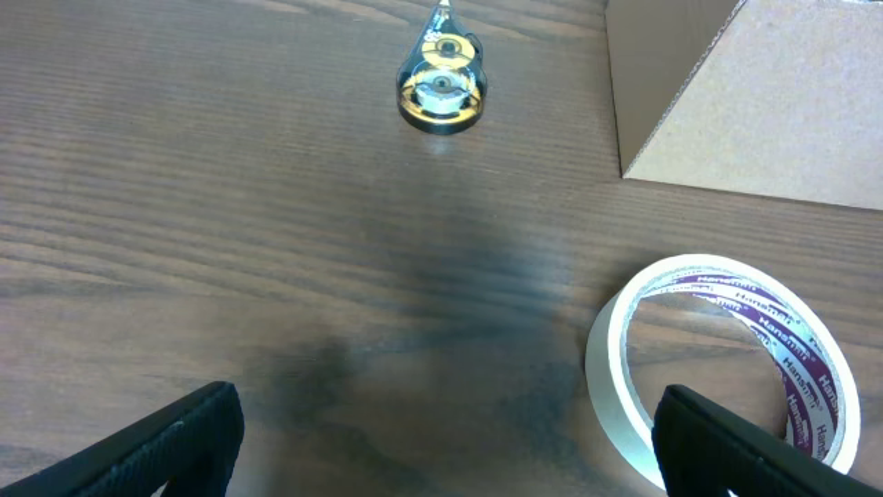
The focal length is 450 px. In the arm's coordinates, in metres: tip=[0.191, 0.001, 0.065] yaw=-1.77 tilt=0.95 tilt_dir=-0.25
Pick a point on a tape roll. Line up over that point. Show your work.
Tape roll: pixel (709, 276)
Spot straight below the gripper: (427, 441)
Error right in the picture ≈ 0.113 m
Error up in the picture ≈ 0.062 m
Picture right, in the arm's axes = (cos(yaw), sin(yaw)) = (cos(-1.77), sin(-1.77)) = (-0.198, -0.980)
Picture up, in the arm's axes = (-sin(yaw), cos(yaw)) = (0.980, -0.198)
Move = error right × picture right + error up × picture up = 0.113 × (-0.198, -0.980) + 0.062 × (0.980, -0.198) = (0.038, -0.123) m
Target = tip + move = (0.191, 0.001) + (0.038, -0.123) = (0.229, -0.122) m
Distance to move = √(0.038² + (-0.123)²) = 0.129 m
Lined up before the move (within 0.02 m)? 0.129 ≥ 0.02, so no
